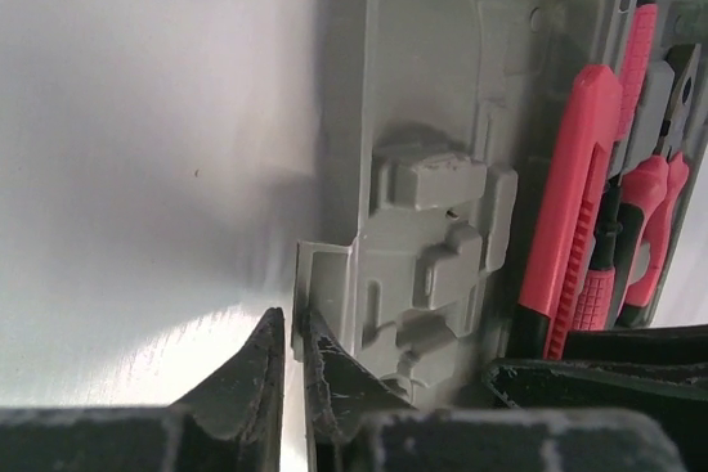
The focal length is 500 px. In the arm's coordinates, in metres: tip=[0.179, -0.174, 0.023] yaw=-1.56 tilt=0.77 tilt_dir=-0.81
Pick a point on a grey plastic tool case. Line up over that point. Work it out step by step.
Grey plastic tool case: pixel (457, 53)
Where the gripper would land: (289, 321)
Offset right in the picture ≈ 0.078 m
Offset up in the picture ≈ 0.074 m
Picture right, in the arm's axes = (cos(yaw), sin(yaw)) = (cos(-1.56), sin(-1.56)) = (0.011, -1.000)
Picture up, in the arm's axes = (-sin(yaw), cos(yaw)) = (1.000, 0.011)
Move = offset right × picture right + offset up × picture up = 0.078 × (0.011, -1.000) + 0.074 × (1.000, 0.011) = (0.075, -0.077) m
Target = tip + move = (0.179, -0.174) + (0.075, -0.077) = (0.254, -0.251) m
Distance to move = √(0.075² + (-0.077)²) = 0.107 m
Already lined up (within 0.02 m)? 0.107 ≥ 0.02, so no
